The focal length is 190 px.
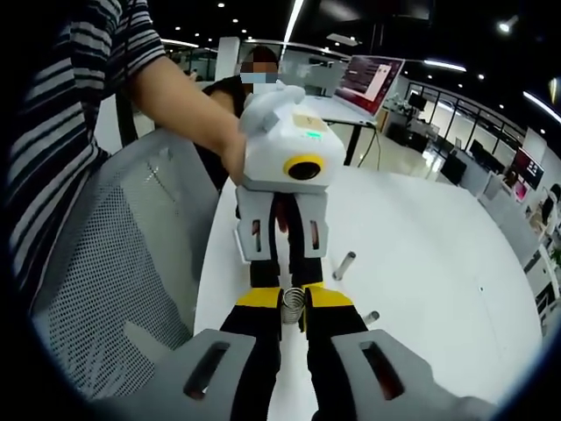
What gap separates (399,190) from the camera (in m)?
0.49

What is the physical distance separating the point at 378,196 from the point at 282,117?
1.374 feet

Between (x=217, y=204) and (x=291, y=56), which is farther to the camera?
(x=291, y=56)

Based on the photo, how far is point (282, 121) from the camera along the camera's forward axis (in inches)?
4.14

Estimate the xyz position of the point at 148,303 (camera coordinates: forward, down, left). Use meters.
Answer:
(0.155, 0.112, 0.165)

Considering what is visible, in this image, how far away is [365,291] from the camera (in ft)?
0.79

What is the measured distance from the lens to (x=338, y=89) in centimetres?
65.8

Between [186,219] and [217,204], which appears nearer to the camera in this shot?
[186,219]

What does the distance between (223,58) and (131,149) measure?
5152mm

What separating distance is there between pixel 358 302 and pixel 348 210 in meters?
0.20

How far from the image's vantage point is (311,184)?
0.14m

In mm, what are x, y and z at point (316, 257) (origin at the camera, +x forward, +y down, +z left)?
(156, 41, -26)

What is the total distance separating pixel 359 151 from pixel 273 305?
10.246 ft

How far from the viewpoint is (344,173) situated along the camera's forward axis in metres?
0.51

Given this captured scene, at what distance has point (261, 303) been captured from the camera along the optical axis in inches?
3.38

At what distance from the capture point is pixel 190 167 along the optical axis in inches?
11.47

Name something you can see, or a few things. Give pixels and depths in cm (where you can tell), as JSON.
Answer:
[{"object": "spring", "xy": [291, 300], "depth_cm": 11.7}, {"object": "mesh chair", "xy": [114, 263]}]

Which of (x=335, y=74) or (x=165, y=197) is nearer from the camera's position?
(x=165, y=197)
